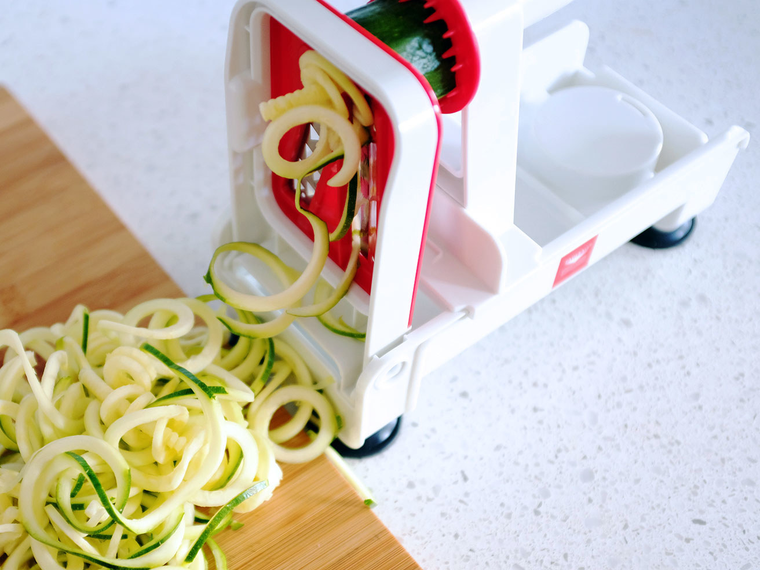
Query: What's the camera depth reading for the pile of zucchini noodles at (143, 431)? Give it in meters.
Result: 0.555 meters
